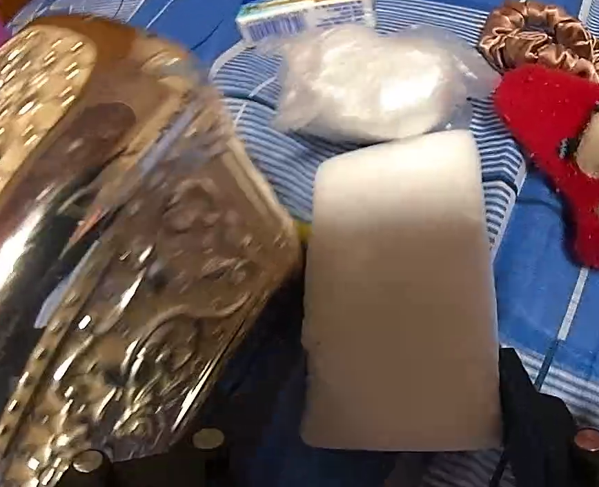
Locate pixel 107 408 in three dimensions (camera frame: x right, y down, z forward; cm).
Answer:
(-4.5, 3.6, 8.4)

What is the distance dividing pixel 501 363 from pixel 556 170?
0.071 metres

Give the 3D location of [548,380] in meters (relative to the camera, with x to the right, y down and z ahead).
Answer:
(0.072, 0.042, 0.106)

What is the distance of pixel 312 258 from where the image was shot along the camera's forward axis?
5.04 inches

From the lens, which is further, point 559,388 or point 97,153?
point 559,388

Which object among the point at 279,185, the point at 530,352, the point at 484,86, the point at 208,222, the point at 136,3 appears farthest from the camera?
the point at 136,3

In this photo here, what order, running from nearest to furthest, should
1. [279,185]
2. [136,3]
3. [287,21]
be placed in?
[279,185] < [287,21] < [136,3]

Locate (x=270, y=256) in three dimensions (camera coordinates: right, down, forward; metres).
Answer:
(-0.008, 0.004, 0.115)

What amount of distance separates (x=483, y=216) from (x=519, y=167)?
4.7 cm

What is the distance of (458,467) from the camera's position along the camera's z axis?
0.101 m

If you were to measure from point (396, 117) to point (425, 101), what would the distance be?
1.1cm

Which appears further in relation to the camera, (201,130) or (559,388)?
(559,388)

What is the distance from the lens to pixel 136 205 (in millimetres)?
74

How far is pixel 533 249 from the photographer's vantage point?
0.125m

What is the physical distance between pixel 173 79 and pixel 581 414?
0.136 metres

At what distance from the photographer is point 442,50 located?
12.9 cm

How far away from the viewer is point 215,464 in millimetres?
74

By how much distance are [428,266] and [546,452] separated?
0.190 ft

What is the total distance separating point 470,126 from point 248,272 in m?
0.104

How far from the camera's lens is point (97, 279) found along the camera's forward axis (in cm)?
7.2

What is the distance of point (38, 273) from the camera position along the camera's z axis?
6.2cm

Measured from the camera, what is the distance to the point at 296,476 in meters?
0.114

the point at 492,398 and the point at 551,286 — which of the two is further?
the point at 551,286
